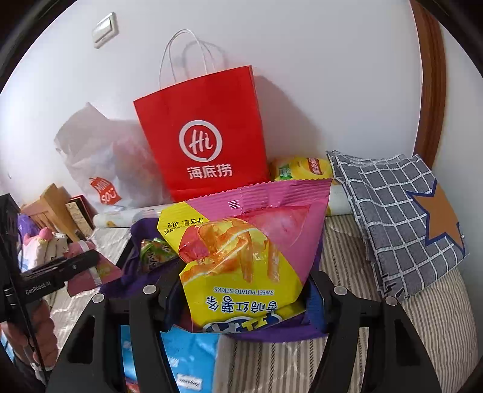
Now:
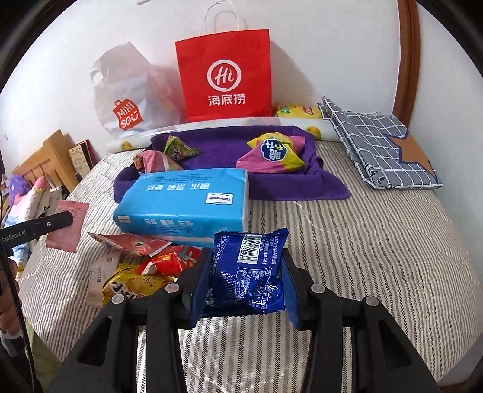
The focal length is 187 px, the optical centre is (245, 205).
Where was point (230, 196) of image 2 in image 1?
[199, 381]
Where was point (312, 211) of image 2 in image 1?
[302, 355]
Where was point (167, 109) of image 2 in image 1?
[146, 182]
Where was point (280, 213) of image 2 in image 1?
[265, 360]
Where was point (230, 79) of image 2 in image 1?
[208, 146]
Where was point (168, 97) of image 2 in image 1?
[145, 165]
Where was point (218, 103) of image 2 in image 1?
[200, 176]
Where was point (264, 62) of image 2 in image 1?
[249, 118]
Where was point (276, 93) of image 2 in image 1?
[273, 145]
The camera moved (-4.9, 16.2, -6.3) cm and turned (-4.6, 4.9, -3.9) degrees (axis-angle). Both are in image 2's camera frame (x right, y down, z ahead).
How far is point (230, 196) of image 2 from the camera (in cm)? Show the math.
Same point in image 1: (199, 381)
Lens distortion: too large to triangulate
Depth by eye ≈ 18.4 cm
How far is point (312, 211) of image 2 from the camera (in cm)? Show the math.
Same point in image 1: (302, 355)
Lens distortion: too large to triangulate
Depth by eye ≈ 24.3 cm
